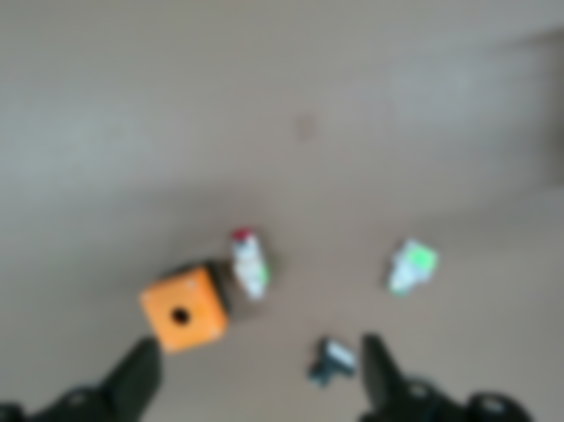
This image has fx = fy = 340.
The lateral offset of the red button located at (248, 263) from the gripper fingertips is 33 millimetres to the left.
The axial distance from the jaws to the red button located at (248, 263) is 235 millimetres.
